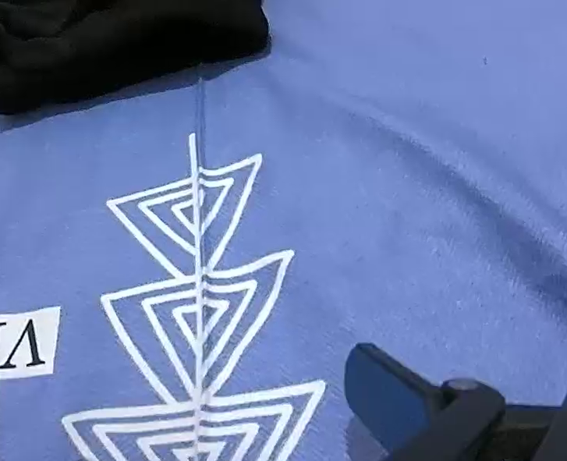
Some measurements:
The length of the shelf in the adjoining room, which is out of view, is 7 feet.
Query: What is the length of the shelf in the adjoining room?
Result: The shelf in the adjoining room is 7 feet long.
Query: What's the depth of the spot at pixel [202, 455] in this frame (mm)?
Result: 189 mm
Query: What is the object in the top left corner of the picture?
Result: A piece of dark fabric
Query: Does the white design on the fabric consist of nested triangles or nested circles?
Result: Nested triangles
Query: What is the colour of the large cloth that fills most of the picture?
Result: Blue
